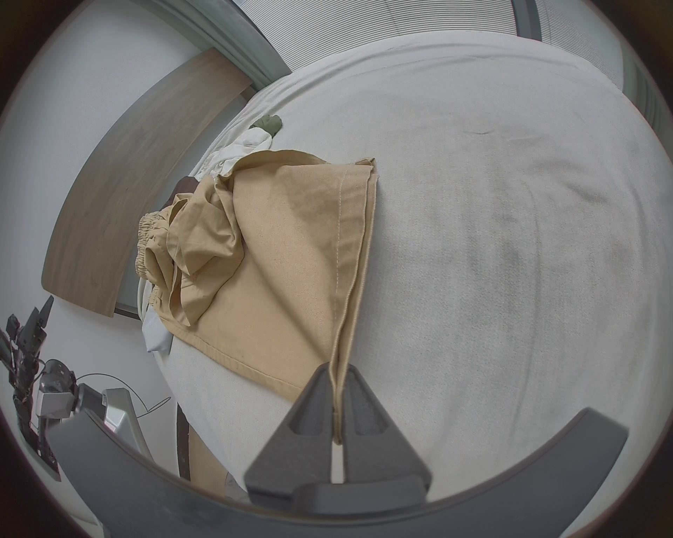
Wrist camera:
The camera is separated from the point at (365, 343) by 0.12 m.
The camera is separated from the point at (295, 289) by 0.13 m.
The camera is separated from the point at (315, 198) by 0.14 m.
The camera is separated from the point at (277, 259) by 0.14 m.
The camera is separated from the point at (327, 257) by 0.13 m.
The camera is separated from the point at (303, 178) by 0.15 m.
